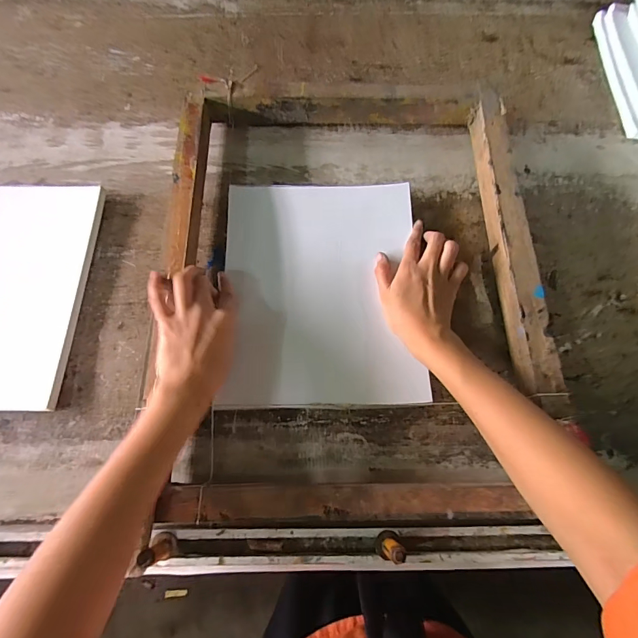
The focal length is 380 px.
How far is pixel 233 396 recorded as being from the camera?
1.269 ft

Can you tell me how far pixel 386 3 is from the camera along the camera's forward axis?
24.59 inches

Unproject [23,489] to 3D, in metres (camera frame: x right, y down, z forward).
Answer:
(-0.286, 0.165, 0.370)

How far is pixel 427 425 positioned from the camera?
15.58 inches

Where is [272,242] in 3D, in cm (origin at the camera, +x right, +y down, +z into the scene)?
(-5.4, -9.1, 45.0)

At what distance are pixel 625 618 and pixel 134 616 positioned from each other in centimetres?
125.4

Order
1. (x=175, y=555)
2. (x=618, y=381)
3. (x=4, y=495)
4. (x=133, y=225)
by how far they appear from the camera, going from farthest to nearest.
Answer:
(x=133, y=225) > (x=618, y=381) > (x=4, y=495) > (x=175, y=555)

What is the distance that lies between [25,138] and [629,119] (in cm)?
81.6

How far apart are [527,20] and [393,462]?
2.334ft

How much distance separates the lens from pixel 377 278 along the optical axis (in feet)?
1.398

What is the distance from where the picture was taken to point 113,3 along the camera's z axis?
616 millimetres

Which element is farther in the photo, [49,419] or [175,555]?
[49,419]

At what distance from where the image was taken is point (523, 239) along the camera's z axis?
416mm

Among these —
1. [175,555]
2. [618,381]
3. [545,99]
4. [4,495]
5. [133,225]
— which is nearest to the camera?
[175,555]

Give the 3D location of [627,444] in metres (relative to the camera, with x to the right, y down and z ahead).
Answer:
(0.315, 0.129, 0.391)

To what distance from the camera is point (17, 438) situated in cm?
38.6

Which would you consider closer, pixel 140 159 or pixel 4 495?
pixel 4 495

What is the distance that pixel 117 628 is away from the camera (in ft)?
3.413

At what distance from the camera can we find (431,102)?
0.490 meters

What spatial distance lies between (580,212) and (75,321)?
62.0 cm

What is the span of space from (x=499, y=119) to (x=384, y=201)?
0.179 m

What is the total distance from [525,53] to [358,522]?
694mm

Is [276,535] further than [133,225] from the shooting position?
No
